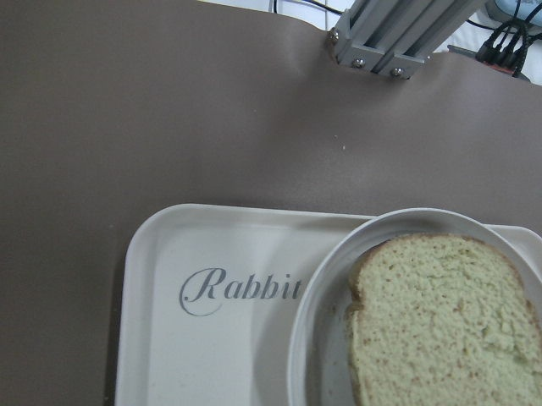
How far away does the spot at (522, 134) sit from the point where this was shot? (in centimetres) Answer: Maybe 34.5 centimetres.
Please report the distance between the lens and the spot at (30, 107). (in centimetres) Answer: The depth is 23.1 centimetres.
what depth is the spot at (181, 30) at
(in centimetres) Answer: About 27.5 centimetres.
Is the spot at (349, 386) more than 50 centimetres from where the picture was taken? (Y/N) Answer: N
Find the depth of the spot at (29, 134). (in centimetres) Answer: 22.7 centimetres or so.
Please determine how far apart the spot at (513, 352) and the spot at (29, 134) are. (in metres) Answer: 0.299 metres
